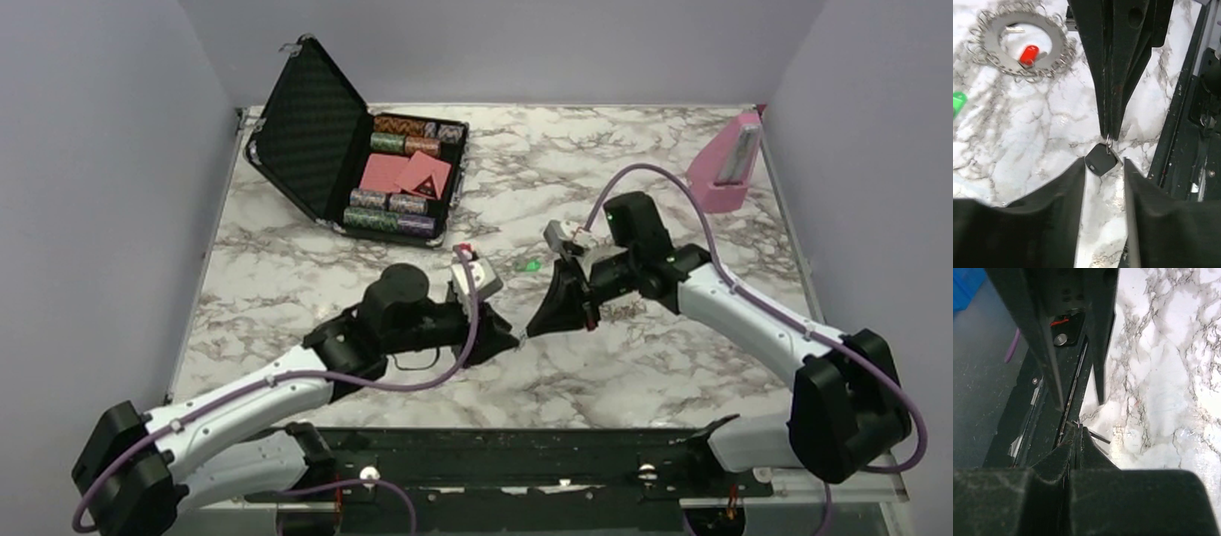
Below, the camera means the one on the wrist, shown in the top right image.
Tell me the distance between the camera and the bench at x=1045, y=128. 33 centimetres
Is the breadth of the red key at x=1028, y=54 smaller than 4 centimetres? yep
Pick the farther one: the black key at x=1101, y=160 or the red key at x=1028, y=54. the red key
